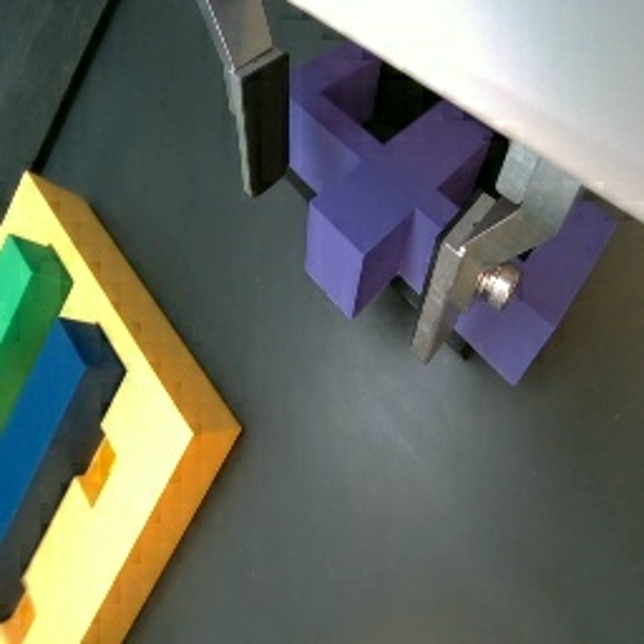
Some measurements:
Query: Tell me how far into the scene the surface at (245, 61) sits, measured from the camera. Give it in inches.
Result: 6
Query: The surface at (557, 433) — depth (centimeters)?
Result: 20
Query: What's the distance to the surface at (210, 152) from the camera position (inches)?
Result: 12
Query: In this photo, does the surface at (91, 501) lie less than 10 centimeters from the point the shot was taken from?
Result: Nope
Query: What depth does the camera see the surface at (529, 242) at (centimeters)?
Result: 10
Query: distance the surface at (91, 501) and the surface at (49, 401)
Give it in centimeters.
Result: 6
